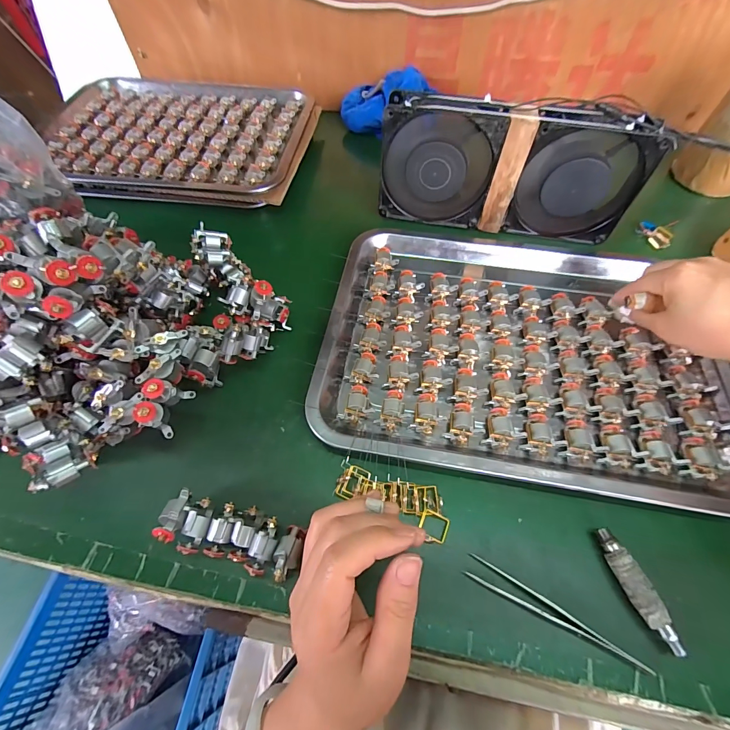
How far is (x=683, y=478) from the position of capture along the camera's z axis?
0.923ft

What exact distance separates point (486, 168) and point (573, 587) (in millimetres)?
392

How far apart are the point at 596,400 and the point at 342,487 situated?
0.737 ft

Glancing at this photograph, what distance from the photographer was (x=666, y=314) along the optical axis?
28.0 centimetres

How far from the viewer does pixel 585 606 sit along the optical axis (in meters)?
0.235

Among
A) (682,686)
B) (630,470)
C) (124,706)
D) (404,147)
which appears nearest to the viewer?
(682,686)

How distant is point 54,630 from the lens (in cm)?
68.6

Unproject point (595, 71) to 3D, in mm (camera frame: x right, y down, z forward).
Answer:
(322, -410, 502)

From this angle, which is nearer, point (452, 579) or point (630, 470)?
point (452, 579)

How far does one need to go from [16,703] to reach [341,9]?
123.1 centimetres

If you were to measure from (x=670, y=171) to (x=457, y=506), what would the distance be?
567 millimetres

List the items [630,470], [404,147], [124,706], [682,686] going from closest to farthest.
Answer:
[682,686]
[630,470]
[404,147]
[124,706]

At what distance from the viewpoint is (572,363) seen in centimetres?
31.6

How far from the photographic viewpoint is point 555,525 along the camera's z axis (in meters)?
0.261

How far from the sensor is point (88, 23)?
0.636 meters

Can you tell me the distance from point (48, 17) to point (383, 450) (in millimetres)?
922

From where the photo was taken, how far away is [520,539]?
10.09 inches

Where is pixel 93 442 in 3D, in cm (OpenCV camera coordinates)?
(-19.2, 5.5, 25.4)

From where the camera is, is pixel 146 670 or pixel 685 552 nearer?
pixel 685 552

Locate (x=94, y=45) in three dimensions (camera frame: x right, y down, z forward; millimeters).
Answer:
(-495, -585, 659)

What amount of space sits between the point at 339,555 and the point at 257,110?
0.583m

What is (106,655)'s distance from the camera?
73.6cm

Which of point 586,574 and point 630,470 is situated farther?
point 630,470
